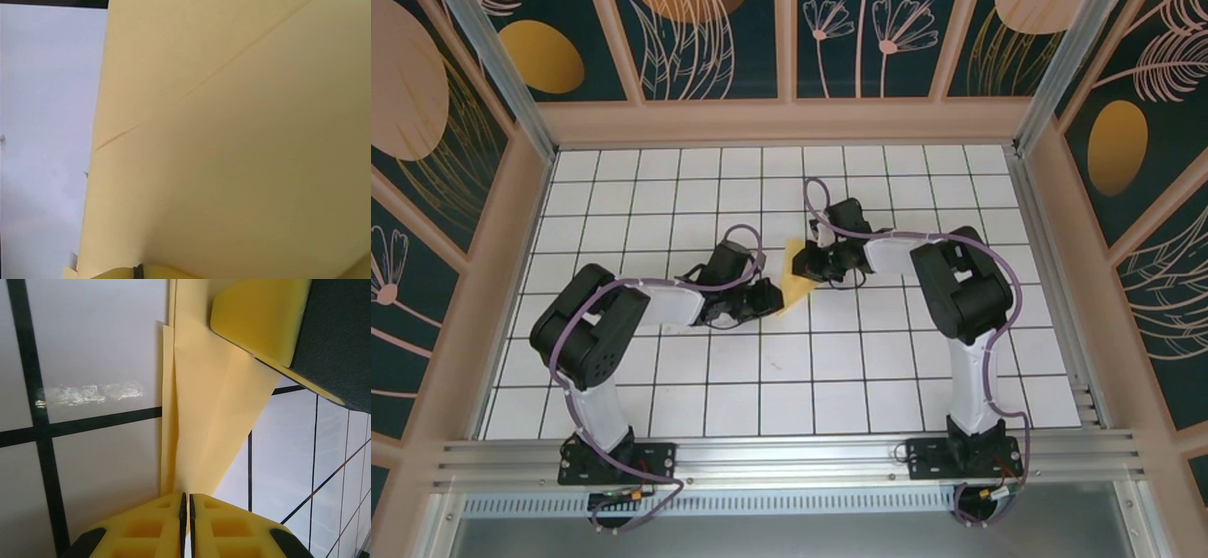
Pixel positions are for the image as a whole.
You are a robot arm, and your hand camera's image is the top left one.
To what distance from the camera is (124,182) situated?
9.3 cm

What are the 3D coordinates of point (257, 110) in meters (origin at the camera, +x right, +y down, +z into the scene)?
(0.012, -0.005, 0.072)

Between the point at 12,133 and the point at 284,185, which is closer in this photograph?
the point at 284,185

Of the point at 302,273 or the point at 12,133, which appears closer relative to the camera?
the point at 302,273

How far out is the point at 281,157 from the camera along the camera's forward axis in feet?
0.234

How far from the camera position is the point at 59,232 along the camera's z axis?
11.4 cm

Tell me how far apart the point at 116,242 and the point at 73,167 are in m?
0.023

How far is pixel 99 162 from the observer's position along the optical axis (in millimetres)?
98

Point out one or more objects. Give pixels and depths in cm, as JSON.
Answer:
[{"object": "paper", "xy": [268, 89], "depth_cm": 7.1}, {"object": "bench", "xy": [247, 131], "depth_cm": 7.4}]

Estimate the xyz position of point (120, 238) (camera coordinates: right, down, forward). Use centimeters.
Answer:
(-1.6, 2.3, 9.7)

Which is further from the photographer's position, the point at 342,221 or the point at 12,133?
the point at 12,133

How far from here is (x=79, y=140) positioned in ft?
0.338

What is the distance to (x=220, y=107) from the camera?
0.250ft

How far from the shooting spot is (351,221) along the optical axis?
66mm

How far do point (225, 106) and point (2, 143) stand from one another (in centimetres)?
8.2

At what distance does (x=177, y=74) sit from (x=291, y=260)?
0.039 m

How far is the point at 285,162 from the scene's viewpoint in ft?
0.232

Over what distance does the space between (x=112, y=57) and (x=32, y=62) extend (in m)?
0.033
